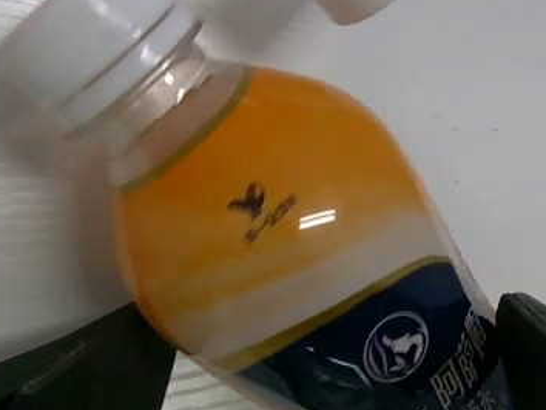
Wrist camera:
quick check: point 355,381 or point 54,295 closer to cam? Reply in plain English. Between point 355,381 and point 54,295, the one closer to the camera is point 355,381.
quick check: point 483,307 or point 212,230 closer to cam? Reply in plain English. Between point 483,307 and point 212,230, the one closer to the camera is point 212,230.
quick check: point 295,174 or point 196,3 closer to cam? Reply in plain English. Between point 295,174 and point 196,3, the one closer to the camera is point 295,174.
how far away is point 505,6 from the camera in this shot
(Unit: m) Roughly is fine. Reply in plain English. The camera is separated from point 505,6 by 0.20 metres.
Calculate the distance from point 196,3 to point 54,295. (Unit: m) Roughly is fine. Reply in plain English. The vector from point 196,3 to point 54,295 has a length of 0.08 metres.
How far off is point 355,381 from point 212,230, in m? Roughly is fine. Reply in plain English. The direct distance between point 212,230 and point 355,381 works out to 0.04 metres.
